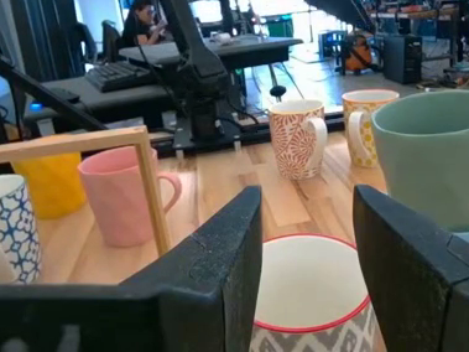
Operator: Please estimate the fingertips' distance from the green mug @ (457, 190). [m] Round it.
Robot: The gap from the gripper tips to the green mug @ (457, 190) is around 0.18 m.
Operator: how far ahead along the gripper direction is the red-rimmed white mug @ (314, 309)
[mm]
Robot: The axial distance from the jaws to the red-rimmed white mug @ (314, 309) is 61 mm.
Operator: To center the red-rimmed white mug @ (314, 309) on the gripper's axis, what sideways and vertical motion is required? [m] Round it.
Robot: The sideways and vertical offset from the gripper's axis to the red-rimmed white mug @ (314, 309) is 0.01 m to the right and 0.10 m down.
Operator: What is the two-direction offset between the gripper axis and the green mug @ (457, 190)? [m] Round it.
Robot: The sideways and vertical offset from the gripper's axis to the green mug @ (457, 190) is 0.11 m to the right and 0.07 m down.
